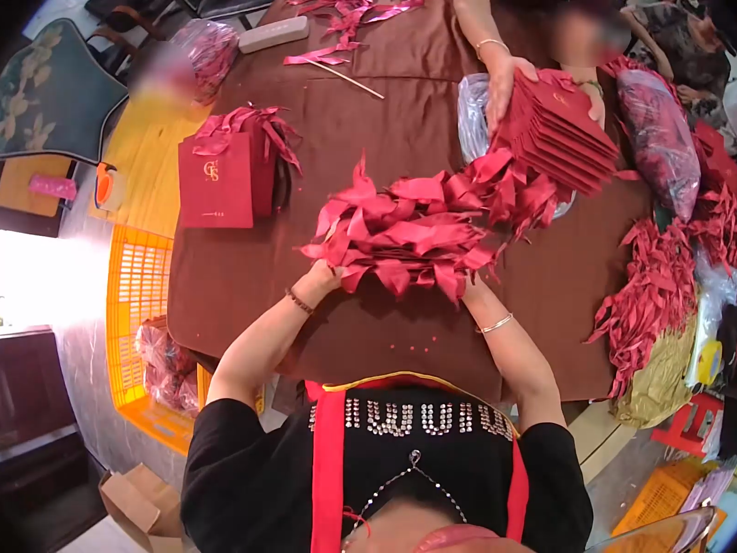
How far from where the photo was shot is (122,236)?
2.202 feet

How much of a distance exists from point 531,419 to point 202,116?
0.87 metres

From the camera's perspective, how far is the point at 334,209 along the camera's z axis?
272 mm

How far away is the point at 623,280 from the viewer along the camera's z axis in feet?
1.26

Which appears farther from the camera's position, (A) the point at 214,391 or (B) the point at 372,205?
(A) the point at 214,391

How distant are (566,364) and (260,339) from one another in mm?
511

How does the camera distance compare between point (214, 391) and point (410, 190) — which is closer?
point (410, 190)

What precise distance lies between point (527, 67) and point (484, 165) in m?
0.18

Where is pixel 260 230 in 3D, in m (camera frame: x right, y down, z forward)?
(-0.176, -0.075, 0.433)

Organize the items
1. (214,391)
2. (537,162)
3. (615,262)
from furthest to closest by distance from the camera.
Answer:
(615,262) > (214,391) > (537,162)

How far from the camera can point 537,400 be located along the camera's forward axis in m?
0.29

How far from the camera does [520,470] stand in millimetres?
177

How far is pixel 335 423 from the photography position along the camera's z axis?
21.3 cm

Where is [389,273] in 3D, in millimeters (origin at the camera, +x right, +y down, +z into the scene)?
(22, -3, 287)

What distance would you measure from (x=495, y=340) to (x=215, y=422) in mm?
360

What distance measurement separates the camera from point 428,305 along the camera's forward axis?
1.373 ft

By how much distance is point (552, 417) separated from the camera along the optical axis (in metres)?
0.27

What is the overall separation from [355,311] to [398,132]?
11.83 inches

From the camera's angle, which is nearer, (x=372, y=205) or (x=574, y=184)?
(x=372, y=205)

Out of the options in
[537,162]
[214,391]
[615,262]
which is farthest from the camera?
[615,262]

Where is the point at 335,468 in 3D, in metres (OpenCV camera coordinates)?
(-0.026, 0.143, 0.175)

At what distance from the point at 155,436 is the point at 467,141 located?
1.22 metres

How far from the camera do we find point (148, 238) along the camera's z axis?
799 millimetres
